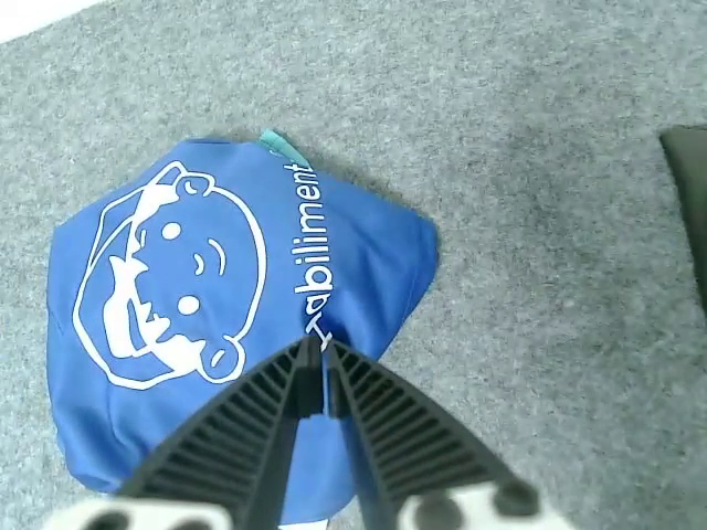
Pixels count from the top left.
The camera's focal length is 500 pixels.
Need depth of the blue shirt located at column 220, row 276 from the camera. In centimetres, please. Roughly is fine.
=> It's about 27 centimeters away.
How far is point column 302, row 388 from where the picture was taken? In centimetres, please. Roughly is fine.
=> Around 12 centimeters.
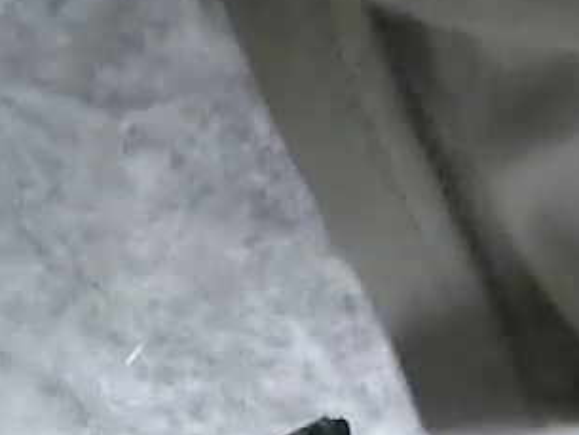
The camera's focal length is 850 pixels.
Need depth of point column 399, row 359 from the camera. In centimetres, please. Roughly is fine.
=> It's about 13 centimeters away.
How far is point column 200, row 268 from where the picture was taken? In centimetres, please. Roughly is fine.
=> Around 13 centimeters.
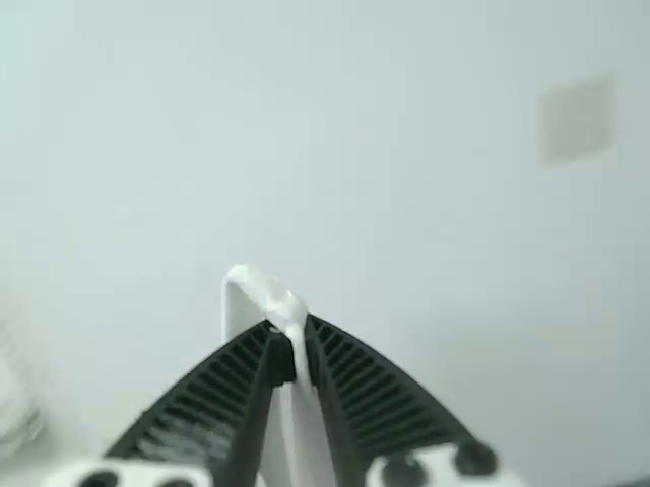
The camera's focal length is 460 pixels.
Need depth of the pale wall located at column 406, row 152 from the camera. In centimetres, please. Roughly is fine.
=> It's about 41 centimeters away.
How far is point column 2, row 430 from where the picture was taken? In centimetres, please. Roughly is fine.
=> Around 44 centimeters.
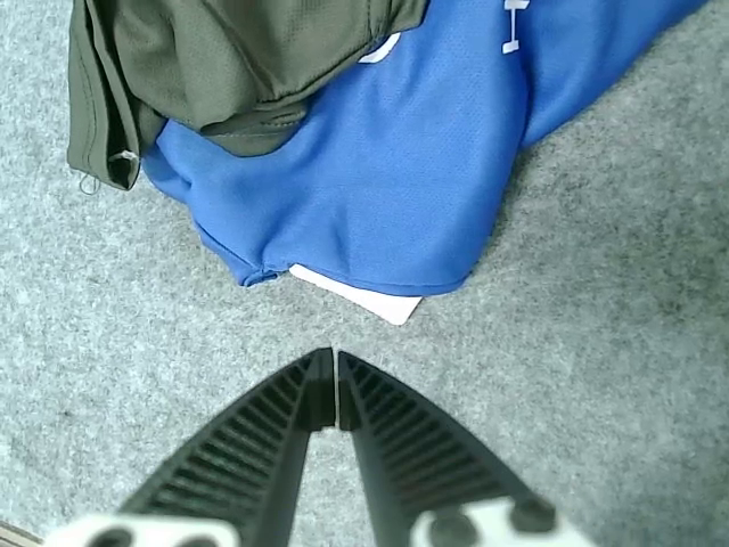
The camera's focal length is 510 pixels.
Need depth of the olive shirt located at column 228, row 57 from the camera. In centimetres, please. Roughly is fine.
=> It's about 17 centimeters away.
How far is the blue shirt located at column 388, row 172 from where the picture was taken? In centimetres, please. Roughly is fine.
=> Around 21 centimeters.
